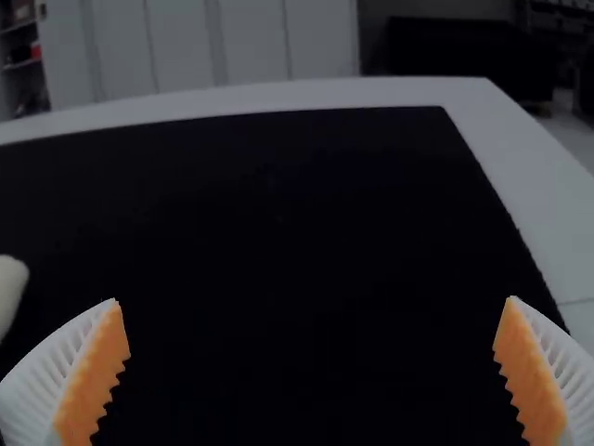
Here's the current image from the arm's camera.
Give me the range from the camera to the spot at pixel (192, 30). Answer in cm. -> About 341.0 centimeters.
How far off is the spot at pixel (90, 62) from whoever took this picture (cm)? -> 353.8 centimeters or so.
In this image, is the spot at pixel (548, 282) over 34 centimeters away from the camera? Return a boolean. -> true
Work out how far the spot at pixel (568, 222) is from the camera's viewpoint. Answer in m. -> Depth: 0.514 meters.
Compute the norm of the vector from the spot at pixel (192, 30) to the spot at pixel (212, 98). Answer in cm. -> roughly 275.2 centimeters
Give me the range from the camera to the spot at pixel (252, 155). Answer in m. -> 0.698 meters, roughly.
